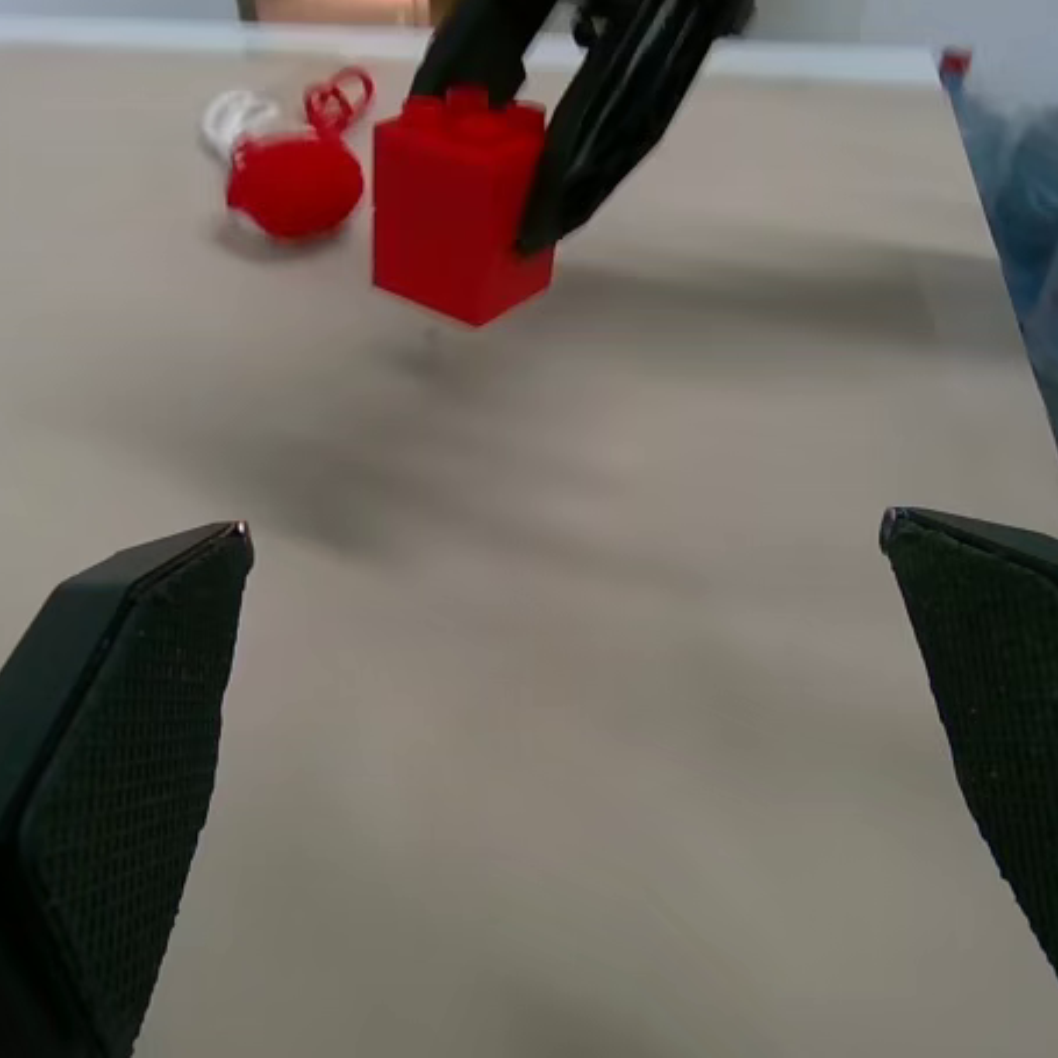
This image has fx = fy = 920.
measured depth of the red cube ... 0.193 m
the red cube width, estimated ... 0.034 m
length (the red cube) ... 0.051 m
